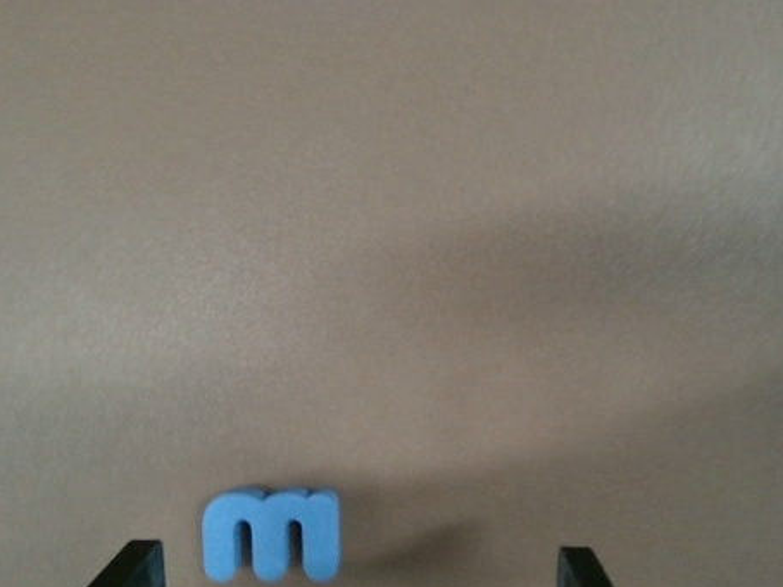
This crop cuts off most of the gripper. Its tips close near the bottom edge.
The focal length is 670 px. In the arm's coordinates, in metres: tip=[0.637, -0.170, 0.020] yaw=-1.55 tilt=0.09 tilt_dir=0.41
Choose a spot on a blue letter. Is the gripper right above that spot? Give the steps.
Blue letter: at (269, 515)
Where the gripper would land: (370, 544)
Error right in the image ≈ -0.027 m
Error up in the image ≈ 0.011 m
Image right, in the arm's axes = (cos(yaw), sin(yaw)) = (cos(-1.55), sin(-1.55)) = (0.021, -1.000)
Image up, in the arm's axes = (-sin(yaw), cos(yaw)) = (1.000, 0.021)
Move = error right · image right + error up · image up = -0.027 · (0.021, -1.000) + 0.011 · (1.000, 0.021) = (0.010, 0.027) m
Target = tip + move = (0.637, -0.170) + (0.010, 0.027) = (0.647, -0.143) m
Distance to move = √(0.010² + 0.027²) = 0.029 m
Lined up (within 0.02 m)? 0.029 ≥ 0.02, so no
